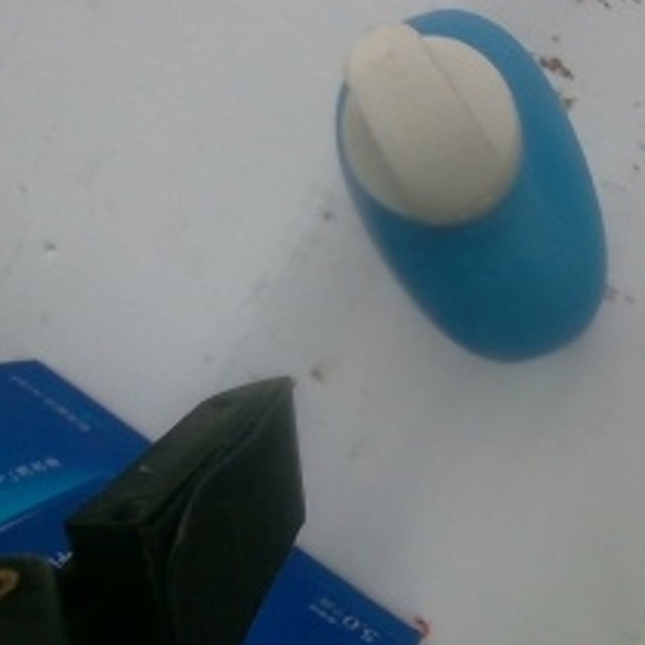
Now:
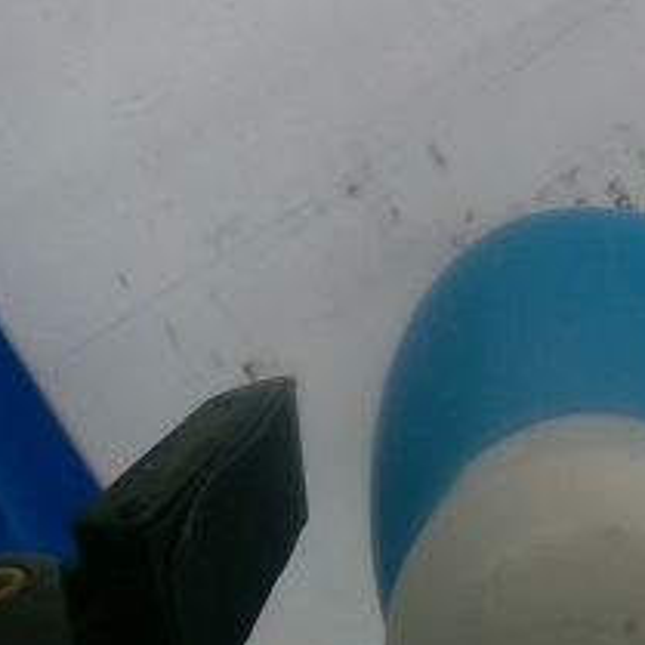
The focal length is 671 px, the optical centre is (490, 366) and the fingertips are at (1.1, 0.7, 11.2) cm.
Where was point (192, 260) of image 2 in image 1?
[247, 319]
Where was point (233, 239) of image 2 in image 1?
[266, 290]
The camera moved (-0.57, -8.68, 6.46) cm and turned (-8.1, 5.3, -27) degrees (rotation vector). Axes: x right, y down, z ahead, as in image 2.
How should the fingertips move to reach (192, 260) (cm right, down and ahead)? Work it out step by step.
In image 1: (247, 319)
Lens distortion: small
Without the rotation = (247, 319) rotated by (8.1, -5.3, 27) degrees = (242, 93)
Parallax in y = 93 − 260 = -167 px
Pixels from centre = 93 − 366 = -273 px
Depth = (focal length × move down − pixels from centre × move ahead) ÷ parallax = (671 × (-8.68) − (-273) × 6.46) ÷ (-167) = (-5824.28 − (-1763.58)) ÷ (-167) = -4060.7 ÷ (-167) = 24.3 cm
Right of the camera = (x − centre x) × depth ÷ focal length = (192 − 490) × 24.3 ÷ 671 = -10.8 cm
Down from the camera = (y − centre y) × depth ÷ focal length = (260 − 366) × 24.3 ÷ 671 = -3.8 cm
Offset = (right, down, depth) − fingertips = (-10.8, -3.8, 24.3) − (1.1, 0.7, 11.2) = (-11.9, -4.5, 13.1) cm
Between the fingers? no
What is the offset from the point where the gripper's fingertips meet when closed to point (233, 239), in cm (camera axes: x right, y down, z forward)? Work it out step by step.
In image 1: (266, 290)
Lens distortion: small
Without the rotation = (266, 290) rotated by (8.1, -5.3, 27) degrees = (274, 74)
Parallax in y = 74 − 239 = -165 px
Pixels from centre = 74 − 366 = -292 px
Depth = (focal length × move down − pixels from centre × move ahead) ÷ parallax = (671 × (-8.68) − (-292) × 6.46) ÷ (-165) = (-5824.28 − (-1886.32)) ÷ (-165) = -3937.96 ÷ (-165) = 23.9 cm
Right of the camera = (x − centre x) × depth ÷ focal length = (233 − 490) × 23.9 ÷ 671 = -9.2 cm
Down from the camera = (y − centre y) × depth ÷ focal length = (239 − 366) × 23.9 ÷ 671 = -4.5 cm
Offset = (right, down, depth) − fingertips = (-9.2, -4.5, 23.9) − (1.1, 0.7, 11.2) = (-10.3, -5.2, 12.7) cm
Between the fingers? no
